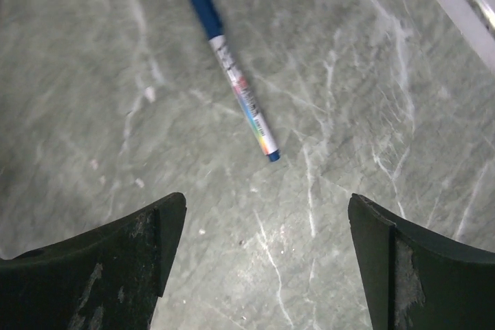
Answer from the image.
[request] How far across, left or right, is the marker from the jaws? Answer in centimeters. Digits only. Positive means right.
[reply] -2.8
[request] What forward advance puts the fingertips level with the marker? Answer in centimeters. Digits only.
[reply] 11.2
